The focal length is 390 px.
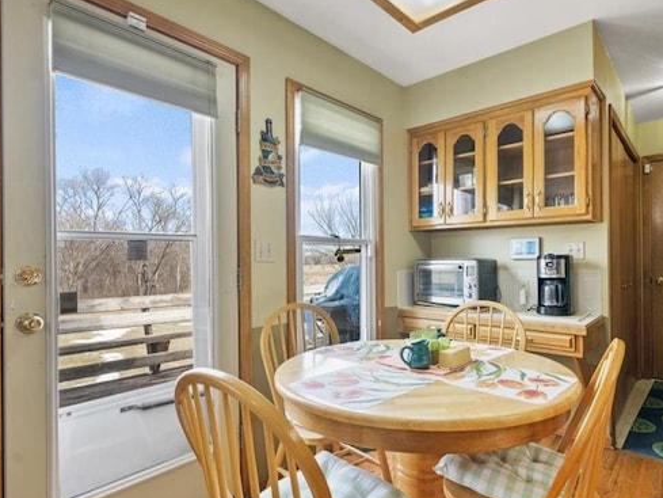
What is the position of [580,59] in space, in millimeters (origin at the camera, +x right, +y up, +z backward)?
(1482, 1124, -2219)

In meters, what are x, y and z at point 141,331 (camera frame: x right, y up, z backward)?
(-0.80, -0.35, -1.75)

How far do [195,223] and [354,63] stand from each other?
1575 mm

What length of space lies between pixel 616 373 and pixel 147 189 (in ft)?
5.99

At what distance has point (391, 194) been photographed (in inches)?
115

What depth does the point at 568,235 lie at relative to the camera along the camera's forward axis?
247 centimetres

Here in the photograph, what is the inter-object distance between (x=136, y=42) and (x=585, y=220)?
2.46 meters

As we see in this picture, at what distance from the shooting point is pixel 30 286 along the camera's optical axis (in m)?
1.46

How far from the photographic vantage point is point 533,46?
2429mm

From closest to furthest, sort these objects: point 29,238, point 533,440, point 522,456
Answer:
point 533,440 → point 522,456 → point 29,238

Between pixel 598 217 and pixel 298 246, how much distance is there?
1.81 meters

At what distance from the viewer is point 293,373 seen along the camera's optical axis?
55.8 inches

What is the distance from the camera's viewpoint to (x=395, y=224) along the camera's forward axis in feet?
9.70

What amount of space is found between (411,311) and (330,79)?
1659 millimetres

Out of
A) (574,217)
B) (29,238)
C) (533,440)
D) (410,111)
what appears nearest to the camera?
(533,440)

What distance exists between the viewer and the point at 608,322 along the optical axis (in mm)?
2270

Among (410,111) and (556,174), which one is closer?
(556,174)

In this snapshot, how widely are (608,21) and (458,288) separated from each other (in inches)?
71.6

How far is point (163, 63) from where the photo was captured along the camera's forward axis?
5.84ft

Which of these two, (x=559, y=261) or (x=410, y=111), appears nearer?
(x=559, y=261)

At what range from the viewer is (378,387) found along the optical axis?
48.5 inches

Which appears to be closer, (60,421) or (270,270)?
(60,421)

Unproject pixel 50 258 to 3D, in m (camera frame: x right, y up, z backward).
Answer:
(-0.99, -0.04, -1.51)
